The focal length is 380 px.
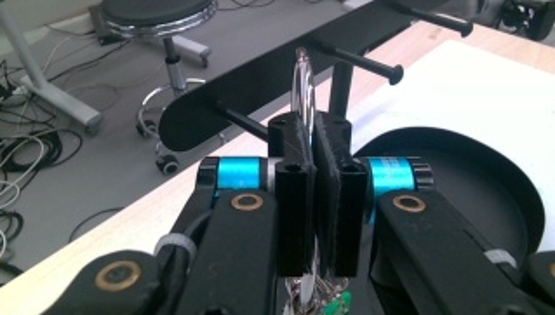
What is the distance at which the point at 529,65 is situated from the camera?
1.689 ft

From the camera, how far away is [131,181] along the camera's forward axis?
122.6 cm

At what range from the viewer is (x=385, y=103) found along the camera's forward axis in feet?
1.46

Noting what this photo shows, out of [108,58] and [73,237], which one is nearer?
[73,237]

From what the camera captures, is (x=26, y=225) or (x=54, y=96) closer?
(x=26, y=225)

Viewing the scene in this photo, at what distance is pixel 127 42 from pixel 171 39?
0.91 meters

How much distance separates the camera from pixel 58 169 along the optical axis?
1.27 metres

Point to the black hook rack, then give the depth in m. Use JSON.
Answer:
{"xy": [392, 14], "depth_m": 0.209}

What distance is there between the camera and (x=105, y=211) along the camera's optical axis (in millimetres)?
1147

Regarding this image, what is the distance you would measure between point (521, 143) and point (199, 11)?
80.6cm

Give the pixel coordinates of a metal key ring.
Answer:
(303, 84)

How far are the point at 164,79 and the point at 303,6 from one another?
3.154ft

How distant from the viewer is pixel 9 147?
1.32m

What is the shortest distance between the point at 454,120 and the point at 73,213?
111.3cm

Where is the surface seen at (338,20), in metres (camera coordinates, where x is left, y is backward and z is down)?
(-0.030, -0.182, -0.067)

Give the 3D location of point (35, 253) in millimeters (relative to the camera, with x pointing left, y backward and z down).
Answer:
(677, -1056, 268)

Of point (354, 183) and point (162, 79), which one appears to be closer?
point (354, 183)

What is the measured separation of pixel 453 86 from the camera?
1.525 ft

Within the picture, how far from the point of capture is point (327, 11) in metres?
2.07
